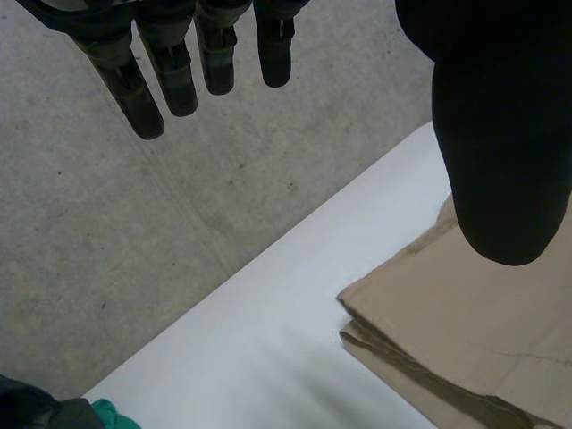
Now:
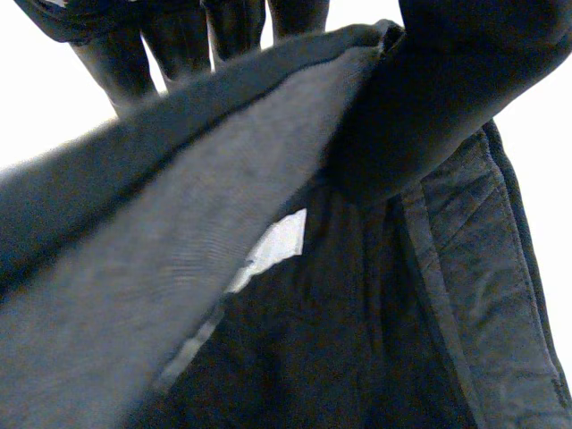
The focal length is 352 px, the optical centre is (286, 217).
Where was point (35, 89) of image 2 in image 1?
out of view
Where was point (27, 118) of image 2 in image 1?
out of view
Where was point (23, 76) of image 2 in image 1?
out of view
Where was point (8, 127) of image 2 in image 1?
out of view
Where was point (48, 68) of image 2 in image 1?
out of view
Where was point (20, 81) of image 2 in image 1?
out of view
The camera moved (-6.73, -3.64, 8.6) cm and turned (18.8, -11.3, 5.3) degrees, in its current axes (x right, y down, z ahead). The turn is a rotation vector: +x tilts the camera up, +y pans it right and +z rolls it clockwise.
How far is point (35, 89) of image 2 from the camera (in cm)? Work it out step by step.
In image 1: out of view, so can't triangulate
Depth ~ 59.2 cm
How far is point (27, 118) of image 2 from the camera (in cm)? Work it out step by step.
In image 1: out of view, so can't triangulate
Depth ~ 57.4 cm
